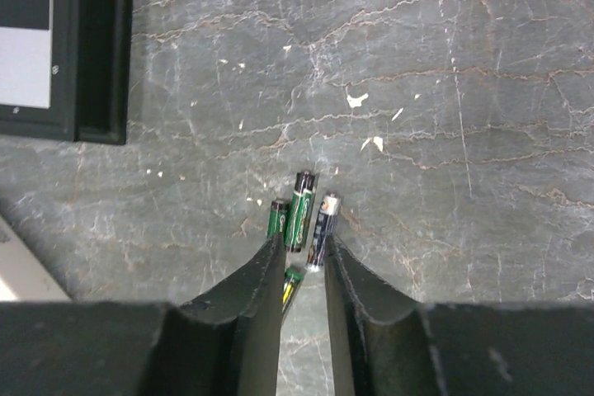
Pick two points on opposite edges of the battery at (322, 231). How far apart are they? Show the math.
True size ≈ 4.6 cm
Opposite edges: (311, 270), (334, 192)
Apparent size = √((334 − 311)² + (270 − 192)²) = 81 px
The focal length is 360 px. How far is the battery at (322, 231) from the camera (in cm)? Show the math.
Depth = focal length × true size ÷ apparent size = 360 × 4.6 ÷ 81 = 20.4 cm
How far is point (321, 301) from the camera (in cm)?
20.0
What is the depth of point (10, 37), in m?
0.169
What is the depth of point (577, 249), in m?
0.180
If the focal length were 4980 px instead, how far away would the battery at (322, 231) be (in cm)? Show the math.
Depth = focal length × true size ÷ apparent size = 4980 × 4.6 ÷ 81 = 282.8 cm
